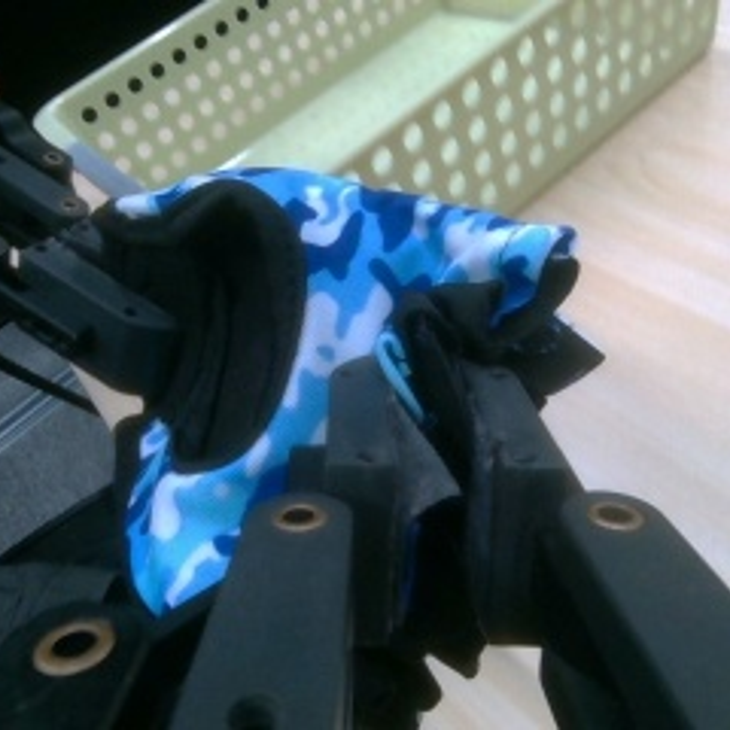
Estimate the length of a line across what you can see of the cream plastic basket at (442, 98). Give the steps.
True size ≈ 29.2 cm
Edge pixels: (50, 106), (640, 106)
Size in the image = 640 - 50 = 590 px
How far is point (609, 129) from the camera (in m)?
0.305
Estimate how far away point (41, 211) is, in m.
0.168
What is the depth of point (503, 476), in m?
0.071
